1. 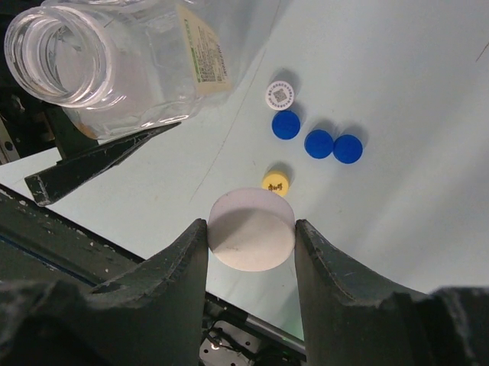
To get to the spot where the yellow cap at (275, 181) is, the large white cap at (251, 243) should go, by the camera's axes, 0.025 m right, 0.027 m up and 0.218 m forward.
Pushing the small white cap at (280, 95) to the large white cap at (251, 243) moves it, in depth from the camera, closer
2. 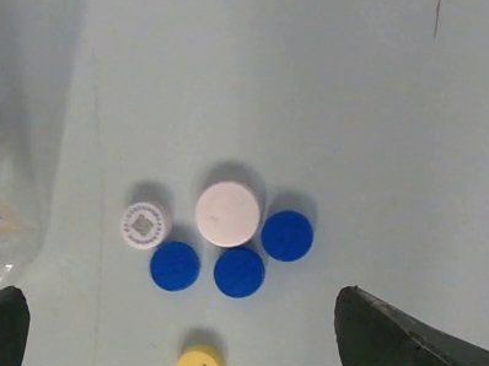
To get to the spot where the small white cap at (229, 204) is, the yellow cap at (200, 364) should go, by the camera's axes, 0.017 m right, 0.096 m up and 0.006 m back.
